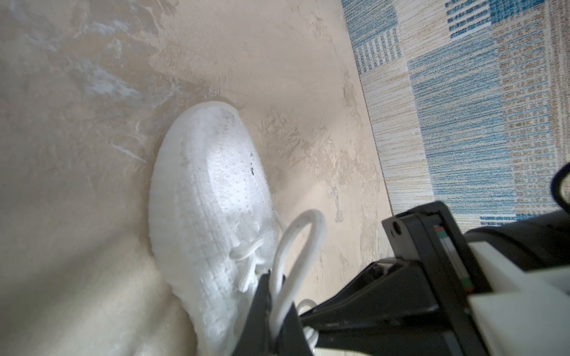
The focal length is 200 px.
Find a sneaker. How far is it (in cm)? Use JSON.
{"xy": [209, 184], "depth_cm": 11.9}
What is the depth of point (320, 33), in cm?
36.1
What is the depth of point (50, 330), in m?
0.088
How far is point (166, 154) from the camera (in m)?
0.116
